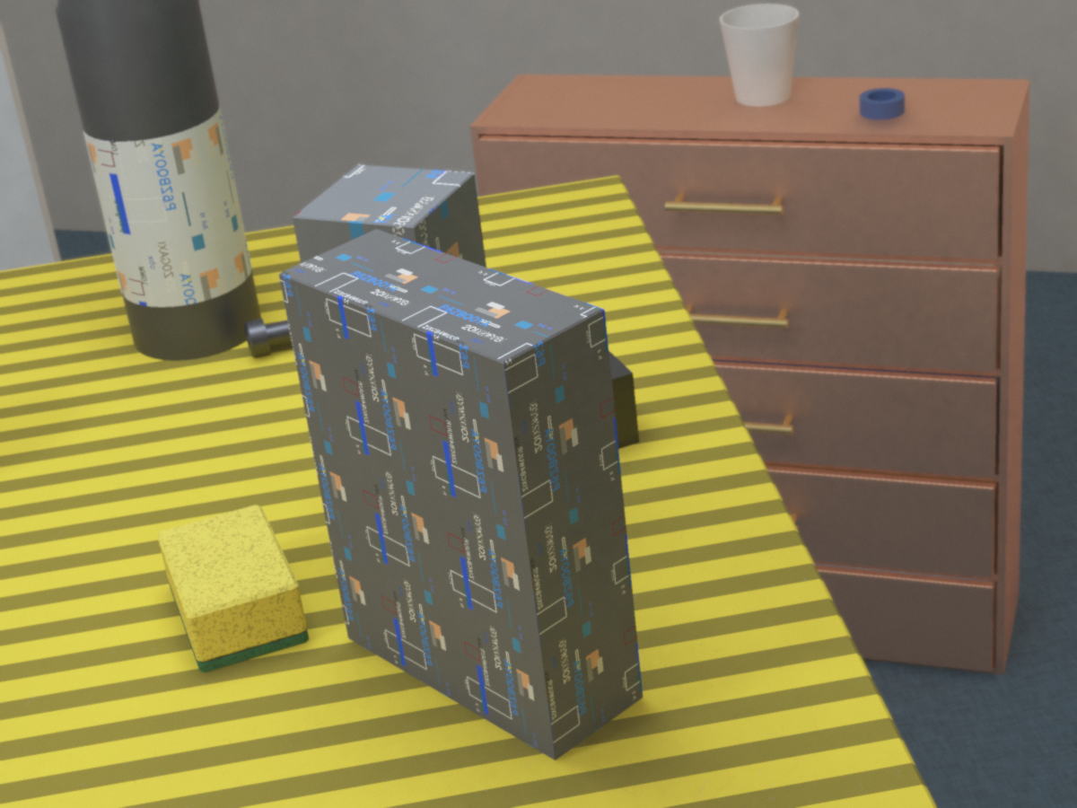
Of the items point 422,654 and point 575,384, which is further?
point 422,654

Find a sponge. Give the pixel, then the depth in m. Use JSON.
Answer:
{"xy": [232, 588], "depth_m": 0.933}

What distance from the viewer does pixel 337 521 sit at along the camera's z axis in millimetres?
904

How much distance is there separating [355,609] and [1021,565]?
71.17 inches

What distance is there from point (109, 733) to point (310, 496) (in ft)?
0.709

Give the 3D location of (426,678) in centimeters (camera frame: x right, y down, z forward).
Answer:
(-5.4, 13.2, 90.3)

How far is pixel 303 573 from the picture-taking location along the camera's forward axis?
100.4 centimetres

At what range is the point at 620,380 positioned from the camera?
106.3 centimetres

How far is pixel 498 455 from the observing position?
0.778 meters

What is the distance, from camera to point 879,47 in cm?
323.3

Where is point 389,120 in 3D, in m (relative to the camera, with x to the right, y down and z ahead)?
(-0.286, -0.546, 3.615)

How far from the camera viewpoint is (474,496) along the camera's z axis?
805 millimetres

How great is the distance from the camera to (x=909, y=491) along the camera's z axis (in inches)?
89.07

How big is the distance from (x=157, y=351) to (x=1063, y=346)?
216.0cm

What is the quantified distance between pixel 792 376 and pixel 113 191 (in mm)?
1194

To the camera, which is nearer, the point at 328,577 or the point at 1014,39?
the point at 328,577

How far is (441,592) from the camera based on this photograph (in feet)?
2.817

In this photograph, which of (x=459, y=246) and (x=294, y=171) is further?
(x=294, y=171)
